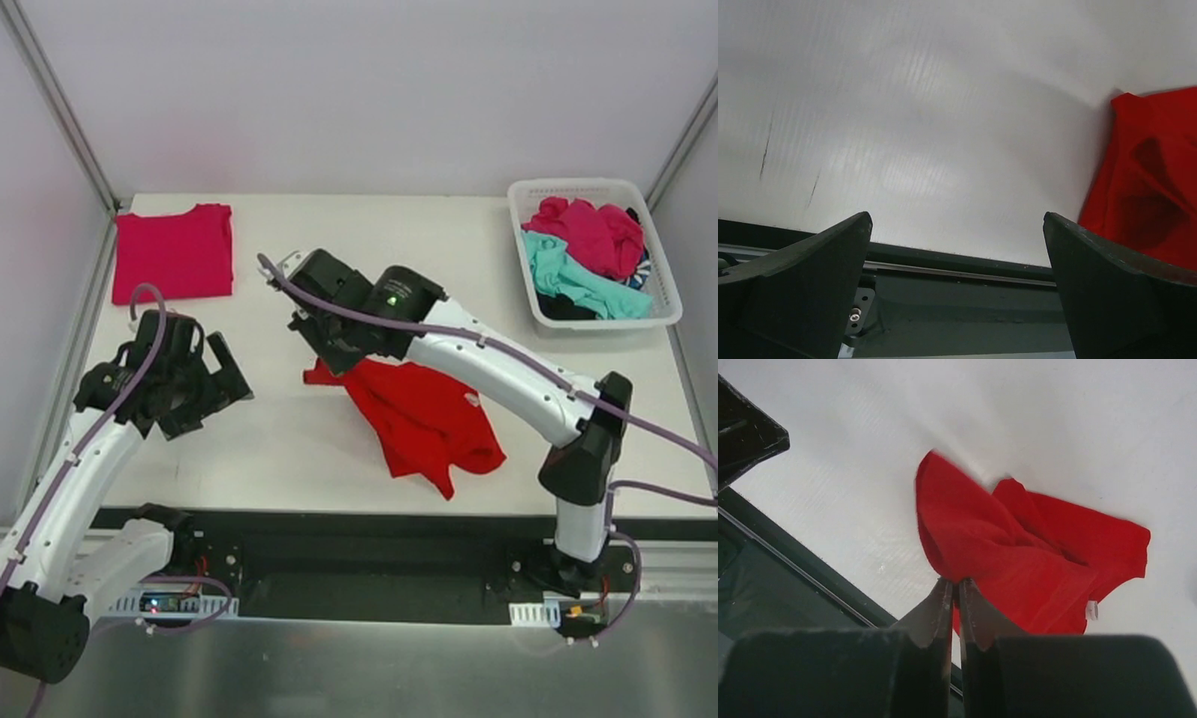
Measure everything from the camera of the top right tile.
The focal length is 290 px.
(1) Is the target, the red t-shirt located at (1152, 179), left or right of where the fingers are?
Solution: right
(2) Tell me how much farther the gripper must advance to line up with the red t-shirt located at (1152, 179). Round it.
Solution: approx. 5 inches
